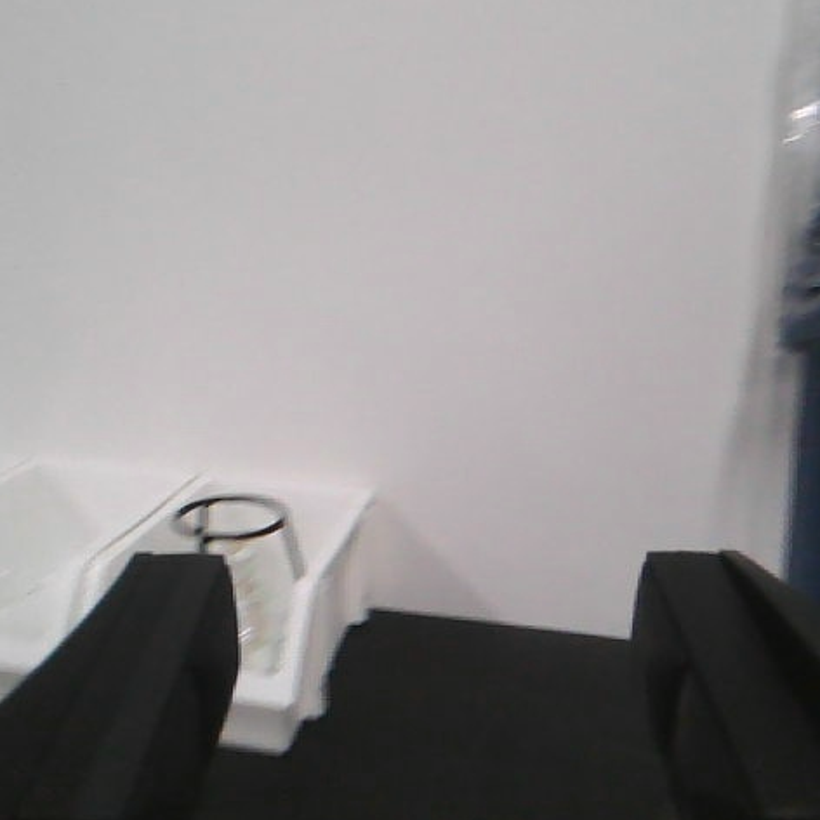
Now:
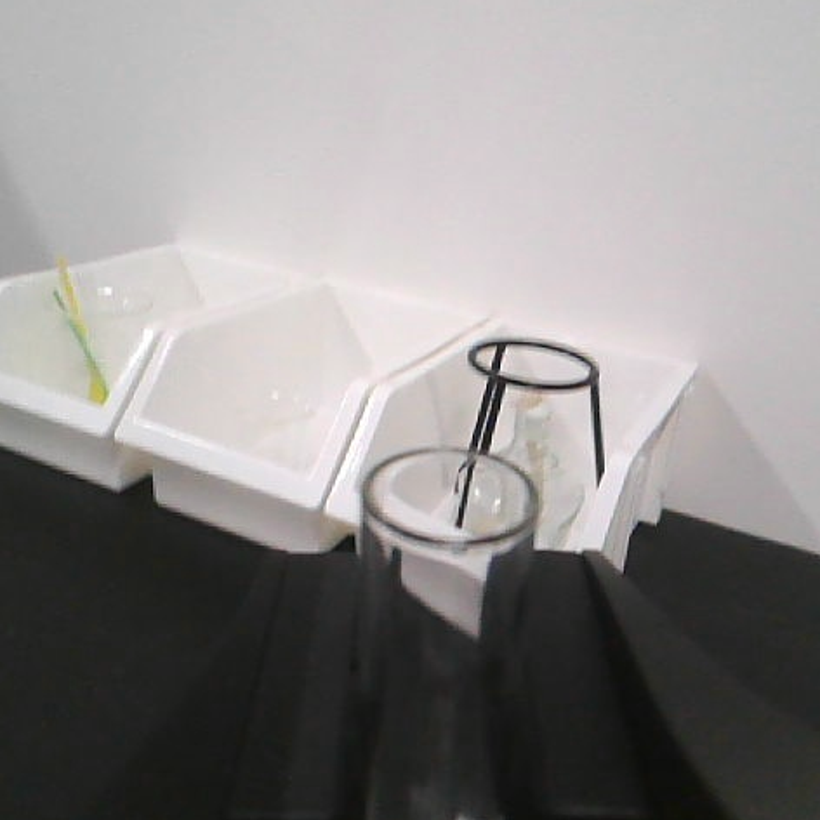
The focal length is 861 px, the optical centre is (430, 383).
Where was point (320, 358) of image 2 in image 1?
[45, 532]
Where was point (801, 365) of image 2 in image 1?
[448, 478]
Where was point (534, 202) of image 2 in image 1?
[223, 373]
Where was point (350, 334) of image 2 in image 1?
[72, 504]
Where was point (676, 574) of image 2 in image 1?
[376, 664]
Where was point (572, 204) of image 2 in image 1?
[255, 372]
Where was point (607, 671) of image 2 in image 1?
on the gripper
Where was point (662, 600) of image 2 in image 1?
[364, 688]
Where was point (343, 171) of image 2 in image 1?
[48, 361]
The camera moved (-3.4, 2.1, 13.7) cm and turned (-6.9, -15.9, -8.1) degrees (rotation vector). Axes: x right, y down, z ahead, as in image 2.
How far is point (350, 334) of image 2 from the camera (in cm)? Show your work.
Same point in image 1: (72, 504)
Lens distortion: small
Without the rotation = (72, 504) rotated by (6.9, 15.9, 8.1) degrees = (325, 363)
Shift in y = 363 - 334 = 29 px
Pixels from centre = 363 - 383 = -20 px
Depth = (focal length · move down - pixels from centre · move ahead) / shift = (861 · 2.1 - (-20) · 13.7) / 29 = (1808.1 - (-274)) / 29 = 2082.1 / 29 = 71.8 cm
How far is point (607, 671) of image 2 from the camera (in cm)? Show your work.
Same point in image 1: it moves with the camera, so can't triangulate
Estimated depth ≈ 9.5 cm
